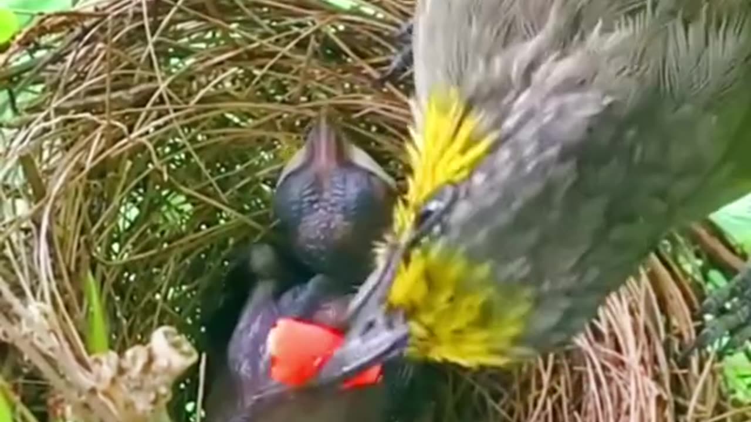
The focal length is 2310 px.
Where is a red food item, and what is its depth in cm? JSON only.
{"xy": [308, 354], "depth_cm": 25.8}
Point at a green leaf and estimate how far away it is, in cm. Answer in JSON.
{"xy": [95, 318], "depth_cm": 25.9}
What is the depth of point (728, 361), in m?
0.28
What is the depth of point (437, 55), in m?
0.24
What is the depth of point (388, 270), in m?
0.23
